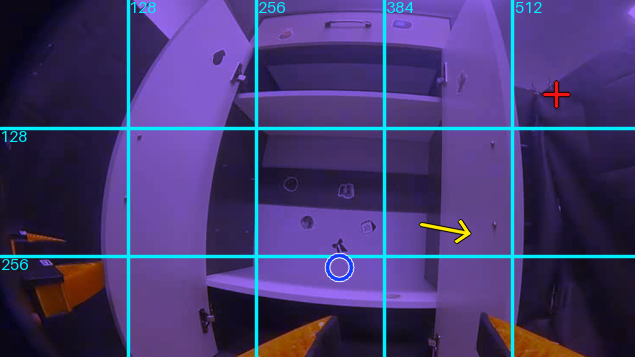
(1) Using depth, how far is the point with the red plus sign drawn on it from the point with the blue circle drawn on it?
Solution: Approx. 123.7 centimetres.
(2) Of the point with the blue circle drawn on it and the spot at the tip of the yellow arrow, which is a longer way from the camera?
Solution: The point with the blue circle drawn on it.
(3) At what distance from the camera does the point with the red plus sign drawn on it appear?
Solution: Approx. 83.4 centimetres.
